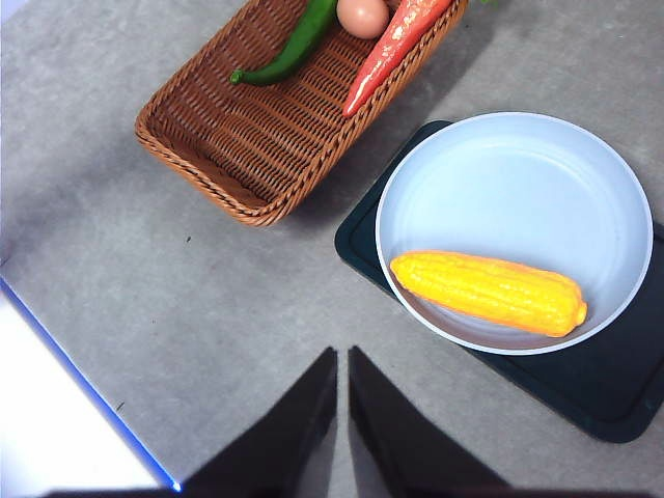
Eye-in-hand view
The z-distance from the camera to the light-blue plate located at (498, 175) is 40.1 centimetres.
For the flat black tray located at (581, 388) versus the brown wicker basket located at (227, 134), the deeper object is the brown wicker basket.
Out of the orange-yellow corn located at (488, 293) and the peach-coloured egg located at (363, 16), the one further from the camera is the peach-coloured egg.
The orange-yellow corn located at (488, 293) is roughly 4.4 centimetres across.
In real life, the orange-yellow corn located at (488, 293) is about 13.9 centimetres long.
